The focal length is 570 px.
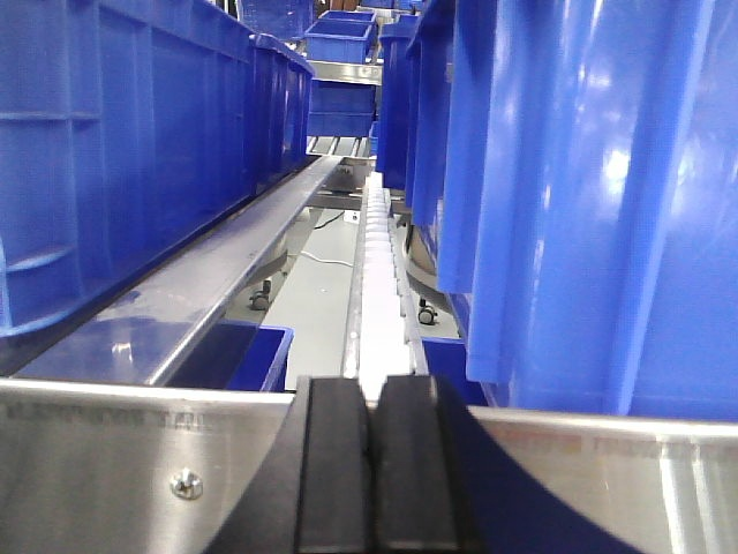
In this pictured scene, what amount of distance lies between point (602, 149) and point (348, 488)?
13.6 cm

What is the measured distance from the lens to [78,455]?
7.62 inches

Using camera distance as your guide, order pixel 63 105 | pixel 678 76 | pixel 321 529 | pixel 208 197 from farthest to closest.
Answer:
pixel 208 197 → pixel 63 105 → pixel 678 76 → pixel 321 529

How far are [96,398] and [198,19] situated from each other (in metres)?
0.287

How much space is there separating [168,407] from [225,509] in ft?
0.124

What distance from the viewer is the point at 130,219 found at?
1.036 ft

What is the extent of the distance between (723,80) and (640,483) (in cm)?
13.1

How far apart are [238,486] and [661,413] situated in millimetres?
150

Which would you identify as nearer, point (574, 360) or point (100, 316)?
point (574, 360)

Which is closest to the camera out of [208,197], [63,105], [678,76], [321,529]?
[321,529]

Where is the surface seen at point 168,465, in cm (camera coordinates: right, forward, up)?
(-6.5, 18.9, -6.8)

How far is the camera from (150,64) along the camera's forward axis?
0.315 m

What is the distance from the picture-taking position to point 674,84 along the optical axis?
0.161 m

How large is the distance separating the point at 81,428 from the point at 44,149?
0.376 feet

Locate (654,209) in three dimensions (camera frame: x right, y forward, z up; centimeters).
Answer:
(8.5, 17.0, 1.4)

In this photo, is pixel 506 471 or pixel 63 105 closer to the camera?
pixel 506 471

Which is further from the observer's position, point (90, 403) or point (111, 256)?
point (111, 256)

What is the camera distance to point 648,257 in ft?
0.569

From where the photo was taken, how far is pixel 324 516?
0.246ft

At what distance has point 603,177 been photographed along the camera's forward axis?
17.6cm

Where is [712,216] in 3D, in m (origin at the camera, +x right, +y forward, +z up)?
(0.107, 0.179, 0.013)

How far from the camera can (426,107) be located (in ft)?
1.519

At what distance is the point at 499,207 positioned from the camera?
20.9 centimetres
